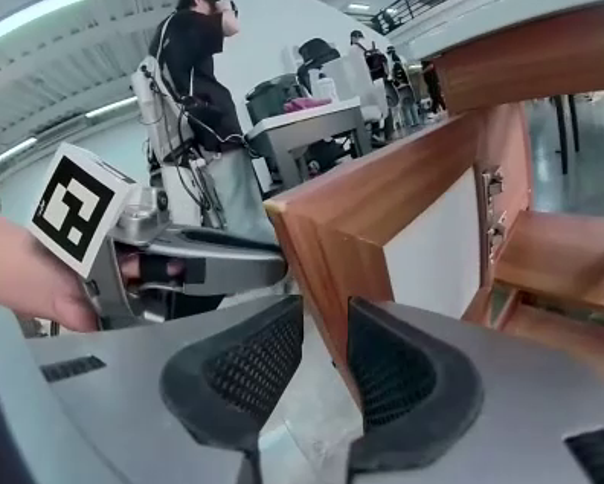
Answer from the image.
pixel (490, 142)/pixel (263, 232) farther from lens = Pixel (263, 232)
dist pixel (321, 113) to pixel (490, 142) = 23.6in
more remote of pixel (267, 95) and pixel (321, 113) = Pixel (267, 95)
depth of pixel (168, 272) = 6.1in
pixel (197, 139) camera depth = 31.9in
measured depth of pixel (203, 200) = 35.4in
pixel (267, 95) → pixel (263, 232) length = 65.8in
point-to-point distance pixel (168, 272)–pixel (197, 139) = 33.0in
